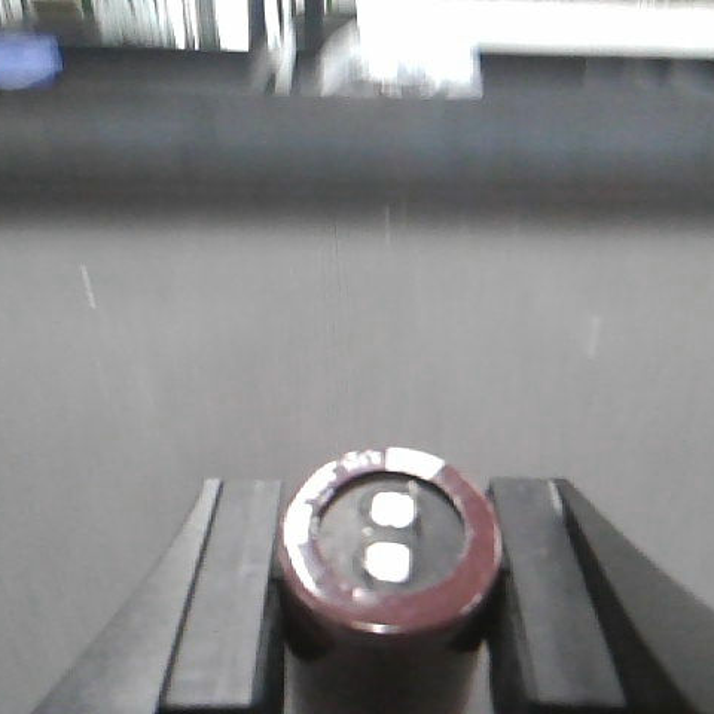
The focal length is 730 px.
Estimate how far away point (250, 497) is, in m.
0.099
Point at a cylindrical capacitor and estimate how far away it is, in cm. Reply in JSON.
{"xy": [390, 551], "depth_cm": 9.3}
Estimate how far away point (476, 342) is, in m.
0.424
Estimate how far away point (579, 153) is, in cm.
55.4
